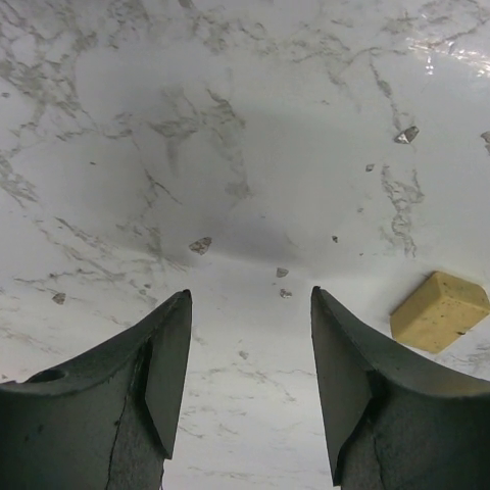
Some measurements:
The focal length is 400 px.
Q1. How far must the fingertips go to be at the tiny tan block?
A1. approximately 2.8 inches

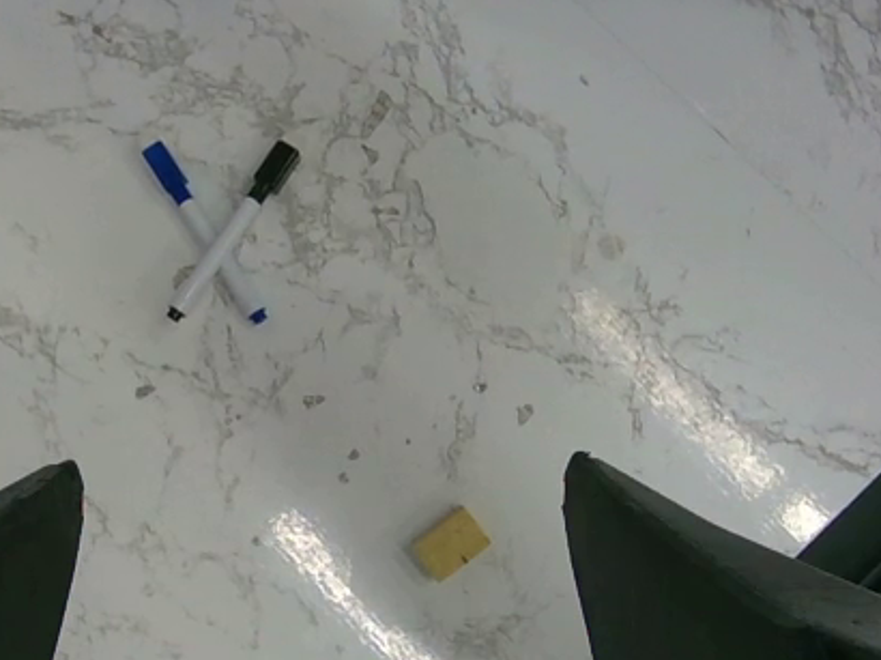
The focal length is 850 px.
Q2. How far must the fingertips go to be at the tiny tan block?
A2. approximately 10.5 inches

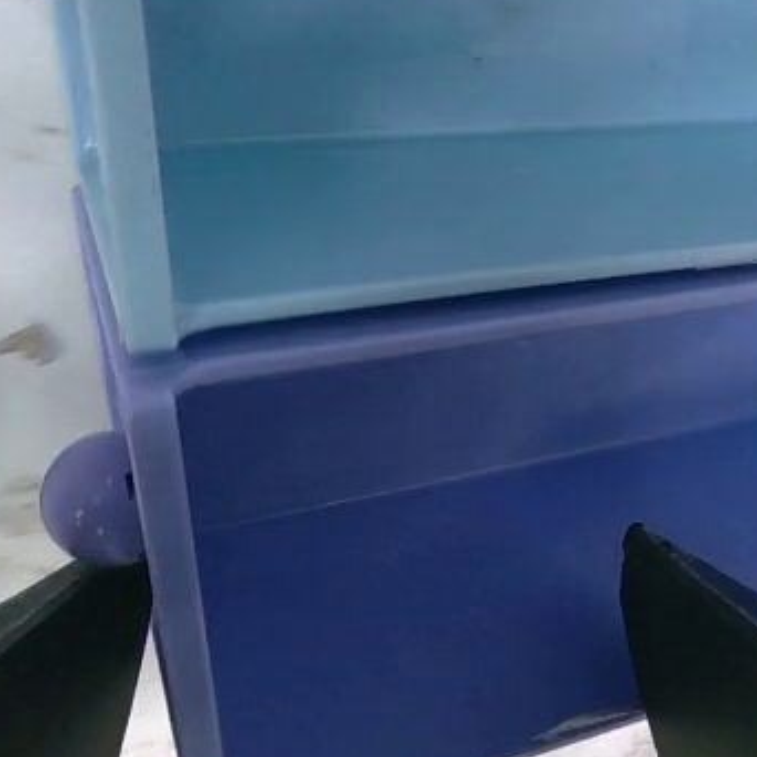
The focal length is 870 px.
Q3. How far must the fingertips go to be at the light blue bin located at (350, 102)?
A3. approximately 3.0 inches

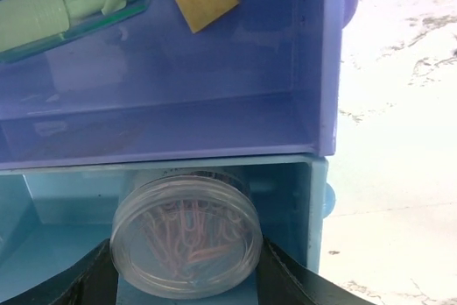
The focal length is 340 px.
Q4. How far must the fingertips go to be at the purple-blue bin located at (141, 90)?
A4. approximately 3.2 inches

